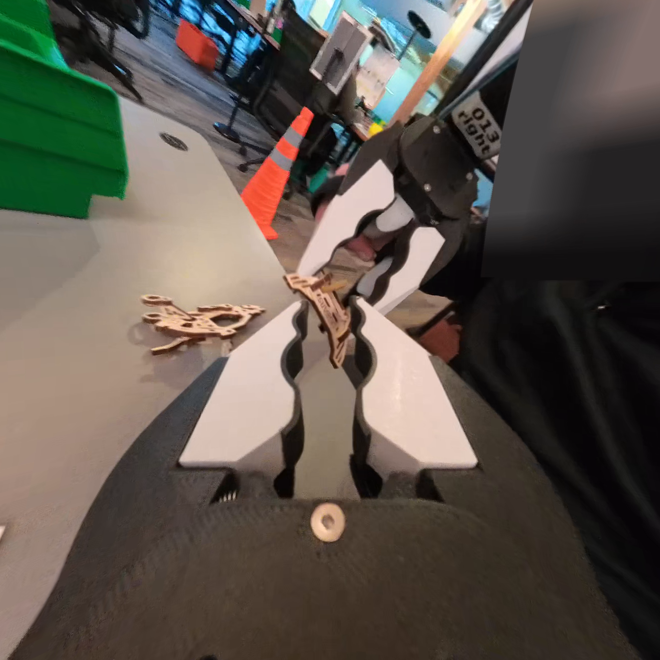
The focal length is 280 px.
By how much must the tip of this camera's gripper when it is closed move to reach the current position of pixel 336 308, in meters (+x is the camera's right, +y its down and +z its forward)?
(0.004, 0.003, 0.008)

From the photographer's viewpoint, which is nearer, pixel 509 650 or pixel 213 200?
pixel 509 650

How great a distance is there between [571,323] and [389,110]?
206.72 inches

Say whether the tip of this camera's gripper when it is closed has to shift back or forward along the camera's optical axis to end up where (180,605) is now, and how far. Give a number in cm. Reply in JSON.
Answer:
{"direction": "back", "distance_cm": 11.1}

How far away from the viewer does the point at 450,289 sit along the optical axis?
1.173 ft

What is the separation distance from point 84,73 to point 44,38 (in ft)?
7.639

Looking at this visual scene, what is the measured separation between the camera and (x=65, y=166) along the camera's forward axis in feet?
0.594

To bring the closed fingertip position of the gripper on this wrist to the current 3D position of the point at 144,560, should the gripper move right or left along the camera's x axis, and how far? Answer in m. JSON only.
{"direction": "left", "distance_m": 0.030}

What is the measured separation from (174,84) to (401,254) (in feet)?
11.668

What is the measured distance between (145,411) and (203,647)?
0.152 metres

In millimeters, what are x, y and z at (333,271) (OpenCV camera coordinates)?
(26, -424, 2015)

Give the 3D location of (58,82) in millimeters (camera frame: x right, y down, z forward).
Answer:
(-144, -131, 147)

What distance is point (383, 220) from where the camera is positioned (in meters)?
0.212

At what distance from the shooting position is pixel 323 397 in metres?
0.248

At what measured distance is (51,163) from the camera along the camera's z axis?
6.92 inches

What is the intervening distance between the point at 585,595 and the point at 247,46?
212.00 inches

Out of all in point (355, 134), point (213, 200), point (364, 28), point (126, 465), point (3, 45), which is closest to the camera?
point (126, 465)

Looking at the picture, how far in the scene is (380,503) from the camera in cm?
5.2

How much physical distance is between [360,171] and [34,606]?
0.247 metres

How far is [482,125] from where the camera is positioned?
17.4 centimetres

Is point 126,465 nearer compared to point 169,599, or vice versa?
point 169,599

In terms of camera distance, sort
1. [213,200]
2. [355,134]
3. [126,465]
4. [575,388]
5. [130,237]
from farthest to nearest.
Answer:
1. [355,134]
2. [213,200]
3. [130,237]
4. [575,388]
5. [126,465]

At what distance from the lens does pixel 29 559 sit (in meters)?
0.106

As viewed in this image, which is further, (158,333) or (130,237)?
(130,237)

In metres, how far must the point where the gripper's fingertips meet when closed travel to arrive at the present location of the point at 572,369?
0.206

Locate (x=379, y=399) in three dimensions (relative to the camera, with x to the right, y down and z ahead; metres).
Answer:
(0.014, 0.020, 0.078)

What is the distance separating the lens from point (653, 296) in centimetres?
20.5
